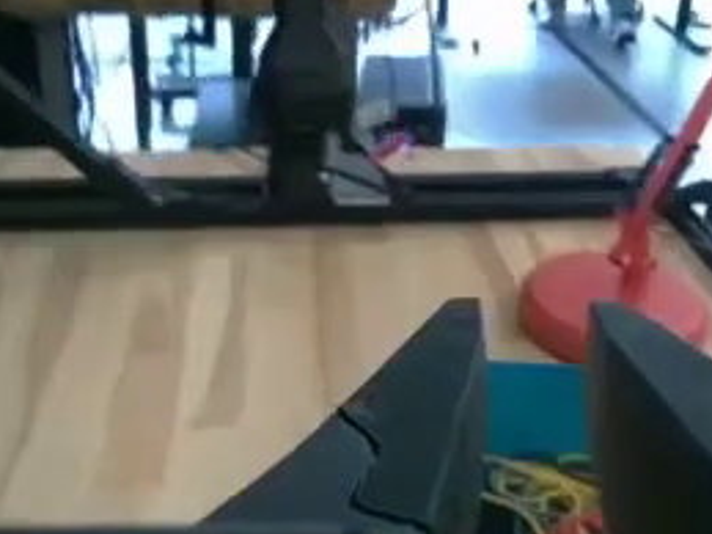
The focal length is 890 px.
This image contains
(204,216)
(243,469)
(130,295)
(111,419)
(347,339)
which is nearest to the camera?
(243,469)

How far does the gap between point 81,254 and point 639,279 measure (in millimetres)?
467

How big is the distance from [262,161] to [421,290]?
287mm

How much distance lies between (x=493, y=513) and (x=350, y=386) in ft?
0.56

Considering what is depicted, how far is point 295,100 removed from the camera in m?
0.77

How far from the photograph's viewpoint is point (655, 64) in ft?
13.80

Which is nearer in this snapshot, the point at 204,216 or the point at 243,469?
the point at 243,469

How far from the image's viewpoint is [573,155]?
3.365 feet

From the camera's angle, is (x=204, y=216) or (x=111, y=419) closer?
(x=111, y=419)

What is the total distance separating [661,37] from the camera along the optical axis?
184.22 inches

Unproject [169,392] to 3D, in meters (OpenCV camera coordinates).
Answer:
(-0.123, 0.083, 0.633)

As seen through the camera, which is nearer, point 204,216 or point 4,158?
point 204,216

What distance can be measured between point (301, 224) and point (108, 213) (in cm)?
17.0

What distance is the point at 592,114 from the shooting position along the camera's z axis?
354.4cm

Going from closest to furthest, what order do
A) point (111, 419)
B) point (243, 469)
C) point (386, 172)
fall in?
point (243, 469) < point (111, 419) < point (386, 172)

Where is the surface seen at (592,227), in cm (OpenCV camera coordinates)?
(23.0, -3.9, 85.4)

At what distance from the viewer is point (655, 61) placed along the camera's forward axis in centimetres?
425.4

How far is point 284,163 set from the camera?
827 mm

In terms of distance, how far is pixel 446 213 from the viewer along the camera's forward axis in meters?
0.86

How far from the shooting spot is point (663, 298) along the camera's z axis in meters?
0.69

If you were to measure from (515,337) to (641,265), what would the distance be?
115 millimetres

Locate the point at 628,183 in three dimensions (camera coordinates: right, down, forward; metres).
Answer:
(0.282, -0.087, 0.903)

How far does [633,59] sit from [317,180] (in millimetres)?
3853
